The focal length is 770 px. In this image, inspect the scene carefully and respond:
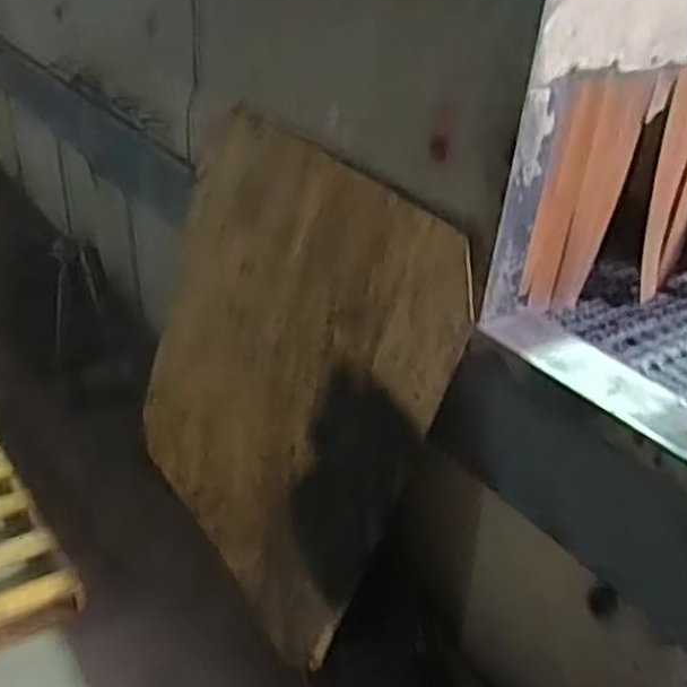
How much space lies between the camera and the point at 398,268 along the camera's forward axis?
5.109 ft

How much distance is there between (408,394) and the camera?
1.488 metres

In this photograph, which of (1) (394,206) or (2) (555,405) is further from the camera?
(1) (394,206)

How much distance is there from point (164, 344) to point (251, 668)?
97.3cm

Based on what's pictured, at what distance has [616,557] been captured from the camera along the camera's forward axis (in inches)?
50.54

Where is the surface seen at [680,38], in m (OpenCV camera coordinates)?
(0.567, -0.505, 1.444)

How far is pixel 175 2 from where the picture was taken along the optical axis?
85.08 inches

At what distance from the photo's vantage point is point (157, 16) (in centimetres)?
224.3

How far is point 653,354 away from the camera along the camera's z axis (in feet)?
5.058

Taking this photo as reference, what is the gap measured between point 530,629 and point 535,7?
108.8 cm

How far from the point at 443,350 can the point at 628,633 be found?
576 millimetres

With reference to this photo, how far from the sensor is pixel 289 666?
1.717 meters

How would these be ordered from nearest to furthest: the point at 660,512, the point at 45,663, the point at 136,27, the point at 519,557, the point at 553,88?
1. the point at 660,512
2. the point at 553,88
3. the point at 519,557
4. the point at 45,663
5. the point at 136,27

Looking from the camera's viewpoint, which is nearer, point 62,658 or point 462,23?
point 462,23

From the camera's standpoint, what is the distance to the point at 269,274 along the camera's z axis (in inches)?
74.06

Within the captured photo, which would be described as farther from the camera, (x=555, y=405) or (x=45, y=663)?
(x=45, y=663)

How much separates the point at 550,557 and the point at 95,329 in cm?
167.5

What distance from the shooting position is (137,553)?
213.3cm

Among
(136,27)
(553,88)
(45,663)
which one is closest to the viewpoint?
(553,88)

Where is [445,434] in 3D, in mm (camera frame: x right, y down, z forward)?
(206, 195, 1603)

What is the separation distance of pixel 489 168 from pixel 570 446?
1.609 feet

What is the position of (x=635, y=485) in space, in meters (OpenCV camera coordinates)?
(0.446, 0.225, 1.215)

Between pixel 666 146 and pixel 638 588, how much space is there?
0.857 meters
